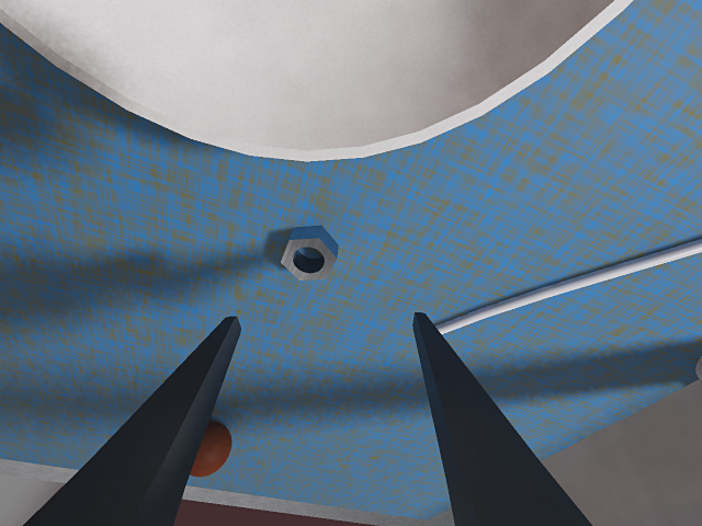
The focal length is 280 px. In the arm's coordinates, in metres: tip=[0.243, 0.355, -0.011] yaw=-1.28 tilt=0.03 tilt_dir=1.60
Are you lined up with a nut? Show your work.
Nut: at (304, 263)
Where the gripper would land: (337, 233)
Error right in the picture ≈ -0.018 m
Error up in the picture ≈ -0.015 m
Picture right, in the arm's axes = (cos(yaw), sin(yaw)) = (cos(-1.28), sin(-1.28)) = (0.287, -0.958)
Picture up, in the arm's axes = (-sin(yaw), cos(yaw)) = (0.958, 0.287)
Move = error right × picture right + error up × picture up = -0.018 × (0.287, -0.958) + (-0.015) × (0.958, 0.287) = (-0.020, 0.013) m
Goal = tip + move = (0.243, 0.355) + (-0.020, 0.013) = (0.223, 0.368) m
Length of the move = √((-0.020)² + 0.013²) = 0.024 m
Lined up (within 0.02 m)? 0.024 ≥ 0.02, so no
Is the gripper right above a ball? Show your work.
Ball: at (212, 450)
Where the gripper would land: (337, 233)
Error right in the picture ≈ -0.117 m
Error up in the picture ≈ -0.199 m
Picture right, in the arm's axes = (cos(yaw), sin(yaw)) = (cos(-1.28), sin(-1.28)) = (0.287, -0.958)
Picture up, in the arm's axes = (-sin(yaw), cos(yaw)) = (0.958, 0.287)
Move = error right × picture right + error up × picture up = -0.117 × (0.287, -0.958) + (-0.199) × (0.958, 0.287) = (-0.224, 0.055) m
Goal = tip + move = (0.243, 0.355) + (-0.224, 0.055) = (0.019, 0.410) m
Length of the move = √((-0.224)² + 0.055²) = 0.231 m
Lined up (within 0.02 m)? 0.231 ≥ 0.02, so no
